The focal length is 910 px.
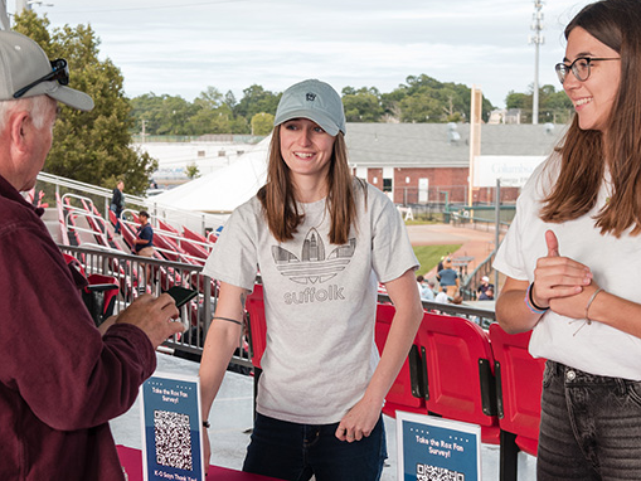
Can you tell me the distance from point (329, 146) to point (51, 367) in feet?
3.94

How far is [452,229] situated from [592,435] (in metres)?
51.7

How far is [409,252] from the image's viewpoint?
7.80 ft

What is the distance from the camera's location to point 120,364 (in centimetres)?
142

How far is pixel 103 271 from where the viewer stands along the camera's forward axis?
9.78m

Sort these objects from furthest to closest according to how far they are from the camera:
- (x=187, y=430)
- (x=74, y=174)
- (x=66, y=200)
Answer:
(x=74, y=174)
(x=66, y=200)
(x=187, y=430)

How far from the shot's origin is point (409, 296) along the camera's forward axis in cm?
240

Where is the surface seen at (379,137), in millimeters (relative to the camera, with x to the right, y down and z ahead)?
(4455, -7700, 68627)

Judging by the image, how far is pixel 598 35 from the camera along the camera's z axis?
70.1 inches

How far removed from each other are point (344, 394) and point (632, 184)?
3.08 feet

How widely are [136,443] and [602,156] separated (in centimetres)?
422

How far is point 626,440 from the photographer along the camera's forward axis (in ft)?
5.52

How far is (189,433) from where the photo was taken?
81.6 inches

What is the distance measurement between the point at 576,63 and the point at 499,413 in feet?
9.76

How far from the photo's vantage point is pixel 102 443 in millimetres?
1458

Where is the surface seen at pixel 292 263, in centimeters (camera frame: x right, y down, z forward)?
(-7, 6, 232)

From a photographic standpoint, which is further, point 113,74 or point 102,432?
point 113,74

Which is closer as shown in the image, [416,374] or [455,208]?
[416,374]

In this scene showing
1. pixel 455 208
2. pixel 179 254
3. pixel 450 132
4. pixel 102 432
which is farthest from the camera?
pixel 450 132

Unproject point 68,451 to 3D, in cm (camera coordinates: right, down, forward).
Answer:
(-38, 32, 139)

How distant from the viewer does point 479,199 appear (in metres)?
64.2

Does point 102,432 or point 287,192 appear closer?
point 102,432

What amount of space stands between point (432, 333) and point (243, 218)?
8.47ft
